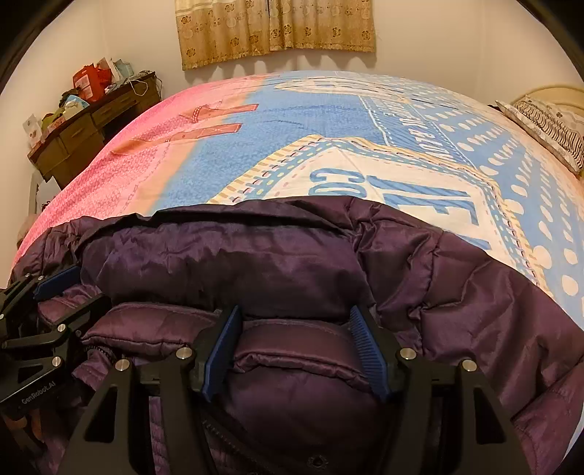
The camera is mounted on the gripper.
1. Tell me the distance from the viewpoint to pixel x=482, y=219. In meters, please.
About 0.143 m.
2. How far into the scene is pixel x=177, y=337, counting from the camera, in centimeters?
Roughly 9.1 cm from the viewpoint.
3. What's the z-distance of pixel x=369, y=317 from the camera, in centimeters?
Looks like 9.2 cm.
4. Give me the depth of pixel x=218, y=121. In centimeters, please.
Roughly 31.6 cm from the viewpoint.
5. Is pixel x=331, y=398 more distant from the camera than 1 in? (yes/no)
yes
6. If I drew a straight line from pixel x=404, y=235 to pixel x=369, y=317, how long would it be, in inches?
My estimate is 2.2 in.
